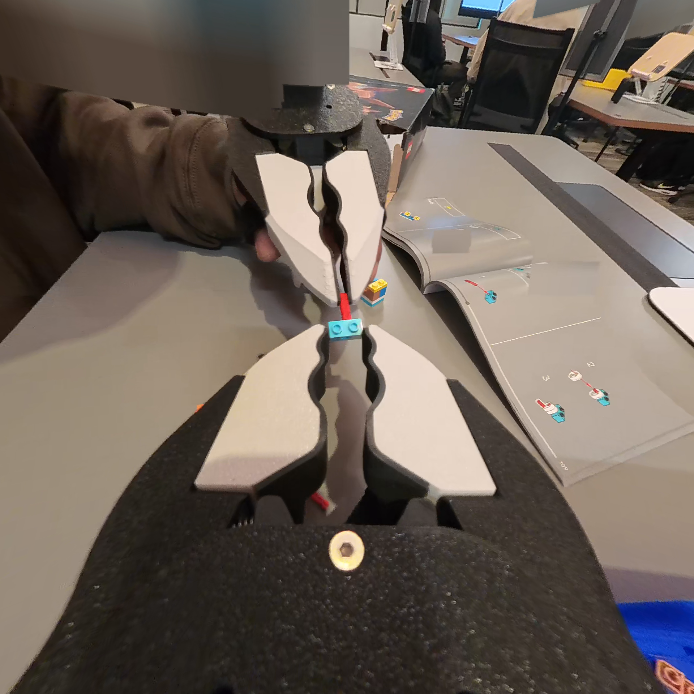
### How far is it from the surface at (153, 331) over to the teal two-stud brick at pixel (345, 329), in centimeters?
Close to 16.7 cm.

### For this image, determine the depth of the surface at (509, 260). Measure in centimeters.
Around 29.4 cm.

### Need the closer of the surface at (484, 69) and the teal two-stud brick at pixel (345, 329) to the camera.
The teal two-stud brick at pixel (345, 329) is closer to the camera.

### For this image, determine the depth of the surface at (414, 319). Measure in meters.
About 0.253 m.

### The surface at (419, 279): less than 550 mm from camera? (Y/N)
Y

